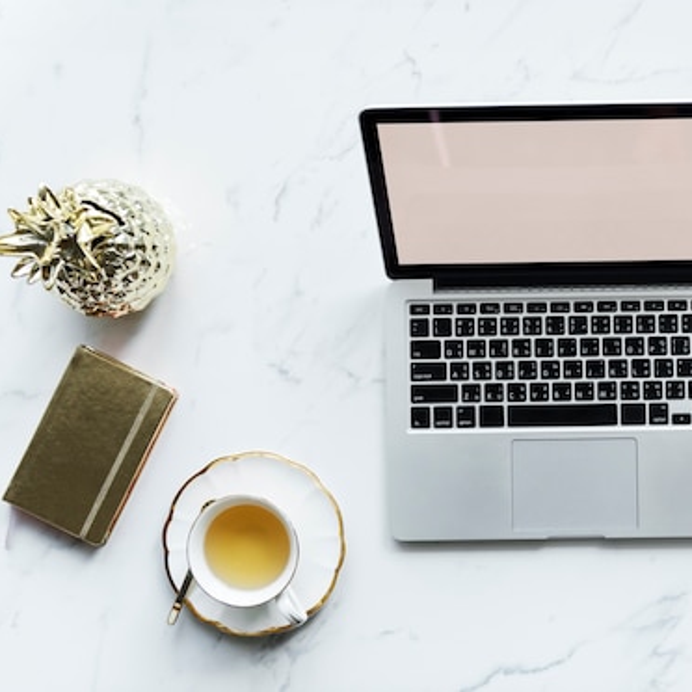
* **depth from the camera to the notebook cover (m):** 1.41
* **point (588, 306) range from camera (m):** 1.40
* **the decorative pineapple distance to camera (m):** 1.35
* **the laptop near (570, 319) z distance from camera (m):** 1.40
